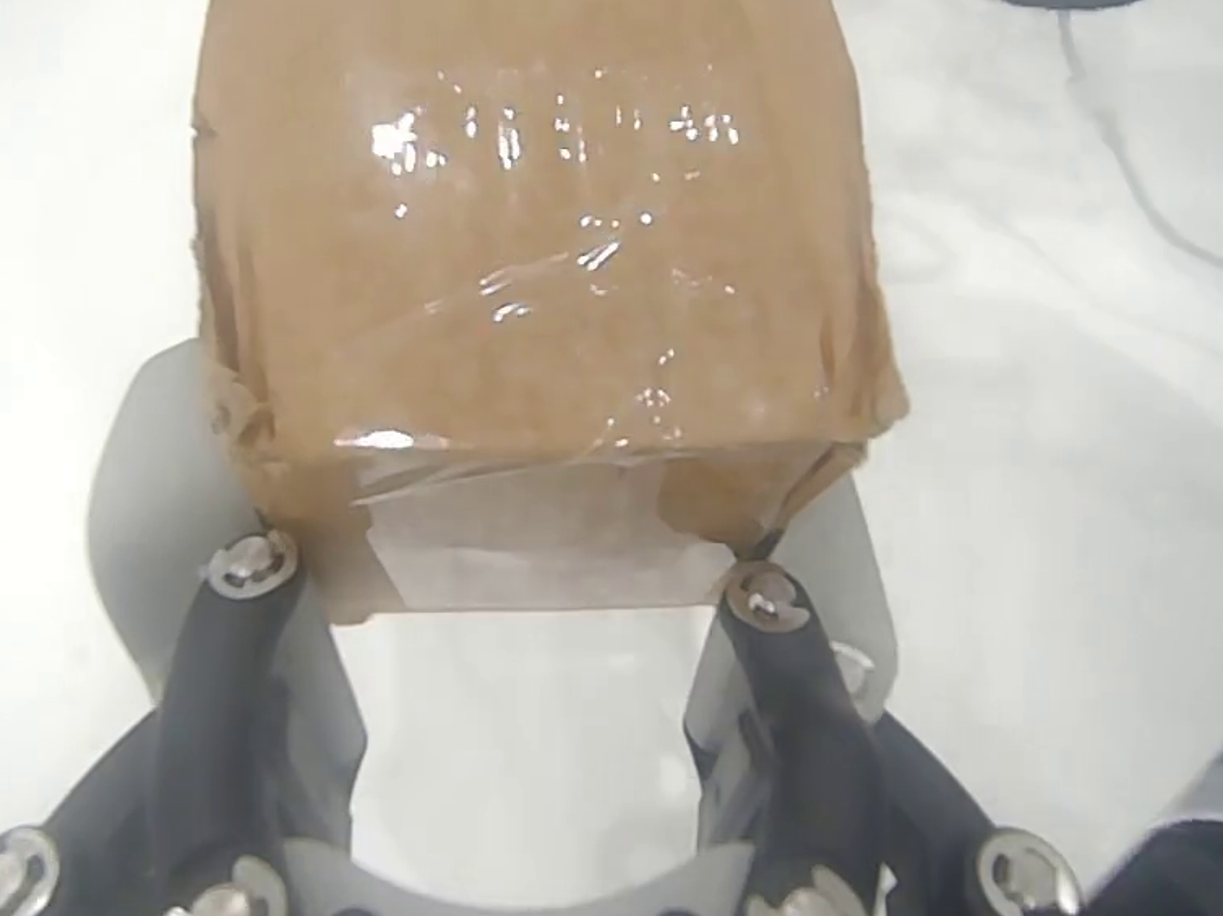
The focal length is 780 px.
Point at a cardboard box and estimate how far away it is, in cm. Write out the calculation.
Position in the image: (545, 326)
Edge pixels: (200, 262), (869, 230)
Size in the image = sqrt((869 - 200)**2 + (262 - 230)**2) = 670 px
Real size ~ 7.4 cm
Distance = focal length * real size / size in the image = 780 * 7.4 / 670 = 8.6 cm
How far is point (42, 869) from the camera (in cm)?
6.7
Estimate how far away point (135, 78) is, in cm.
36.9
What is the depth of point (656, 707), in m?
0.232
